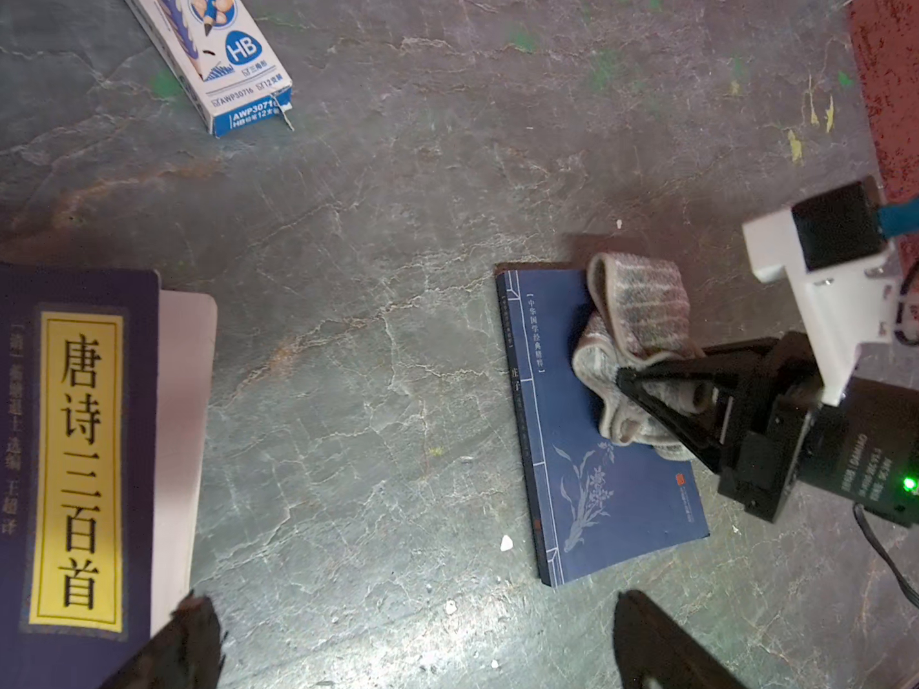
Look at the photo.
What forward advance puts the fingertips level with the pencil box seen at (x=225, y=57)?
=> 20.4 cm
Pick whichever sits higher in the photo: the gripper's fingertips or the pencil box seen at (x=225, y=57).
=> the pencil box seen at (x=225, y=57)
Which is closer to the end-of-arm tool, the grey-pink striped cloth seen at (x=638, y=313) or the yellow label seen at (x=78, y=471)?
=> the yellow label
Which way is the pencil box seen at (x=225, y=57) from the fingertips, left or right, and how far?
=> 9.8 cm to the left
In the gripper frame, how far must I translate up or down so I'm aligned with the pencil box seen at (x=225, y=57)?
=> 12.1 cm up
